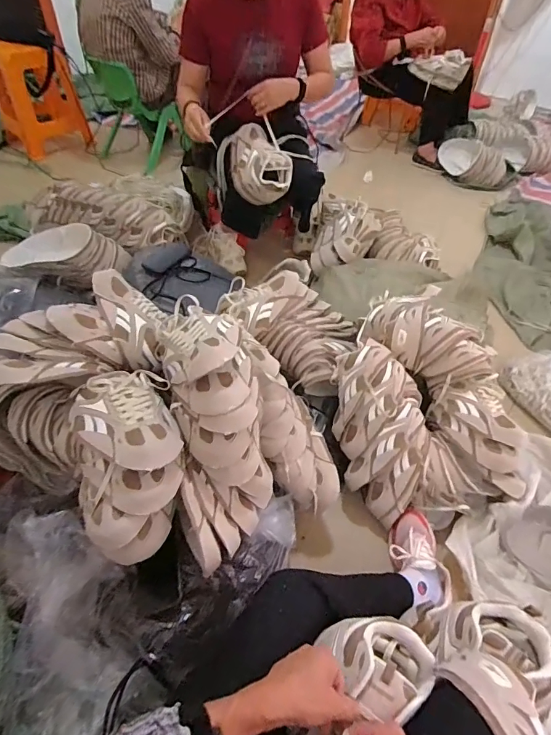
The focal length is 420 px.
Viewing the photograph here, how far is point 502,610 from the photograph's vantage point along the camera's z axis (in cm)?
59.3

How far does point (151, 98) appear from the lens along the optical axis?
2091mm

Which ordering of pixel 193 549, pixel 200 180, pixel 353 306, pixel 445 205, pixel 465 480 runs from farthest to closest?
1. pixel 445 205
2. pixel 200 180
3. pixel 353 306
4. pixel 465 480
5. pixel 193 549

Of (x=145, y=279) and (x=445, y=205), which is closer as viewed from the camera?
(x=145, y=279)

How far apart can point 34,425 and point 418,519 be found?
785mm

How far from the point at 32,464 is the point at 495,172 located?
235.6 centimetres

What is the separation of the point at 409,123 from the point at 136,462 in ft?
8.084

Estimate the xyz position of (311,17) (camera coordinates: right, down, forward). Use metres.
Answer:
(0.116, -1.127, 1.357)

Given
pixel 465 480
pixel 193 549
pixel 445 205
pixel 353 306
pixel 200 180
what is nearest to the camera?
pixel 193 549

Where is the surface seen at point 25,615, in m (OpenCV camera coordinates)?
(-0.402, 0.399, 0.678)

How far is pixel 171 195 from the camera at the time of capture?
5.447ft

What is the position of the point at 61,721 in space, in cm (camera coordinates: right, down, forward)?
(-31.9, 52.7, 62.7)

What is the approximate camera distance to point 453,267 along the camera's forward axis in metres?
1.643

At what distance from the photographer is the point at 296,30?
4.361 feet

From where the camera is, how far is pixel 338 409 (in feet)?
3.229

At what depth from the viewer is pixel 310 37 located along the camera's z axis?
1402 mm

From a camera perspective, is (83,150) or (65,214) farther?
(83,150)

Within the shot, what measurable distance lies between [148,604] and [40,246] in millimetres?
1095

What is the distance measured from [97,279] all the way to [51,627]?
603mm

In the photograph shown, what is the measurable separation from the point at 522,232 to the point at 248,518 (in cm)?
157.8

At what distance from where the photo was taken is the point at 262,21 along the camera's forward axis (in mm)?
1242

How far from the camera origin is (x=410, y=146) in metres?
2.381

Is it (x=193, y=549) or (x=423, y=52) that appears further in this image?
(x=423, y=52)
